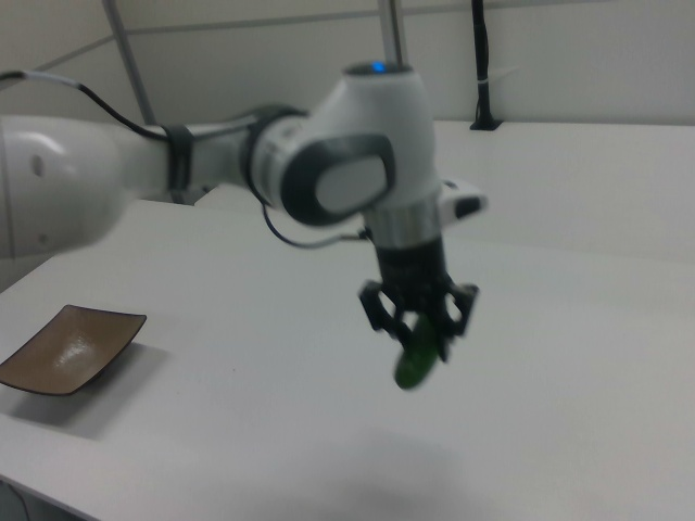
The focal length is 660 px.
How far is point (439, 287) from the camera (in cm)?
71.5
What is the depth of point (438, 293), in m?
0.721
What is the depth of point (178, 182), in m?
0.633
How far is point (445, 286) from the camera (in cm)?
71.5
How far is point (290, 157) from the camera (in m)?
0.573
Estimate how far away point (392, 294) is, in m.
0.745
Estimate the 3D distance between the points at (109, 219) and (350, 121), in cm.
22.3
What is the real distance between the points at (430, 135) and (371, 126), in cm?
7.1
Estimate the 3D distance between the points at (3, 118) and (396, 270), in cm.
38.7
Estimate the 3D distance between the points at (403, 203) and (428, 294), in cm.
13.1
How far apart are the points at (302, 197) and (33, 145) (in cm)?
21.6
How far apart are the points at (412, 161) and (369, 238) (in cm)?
10.1
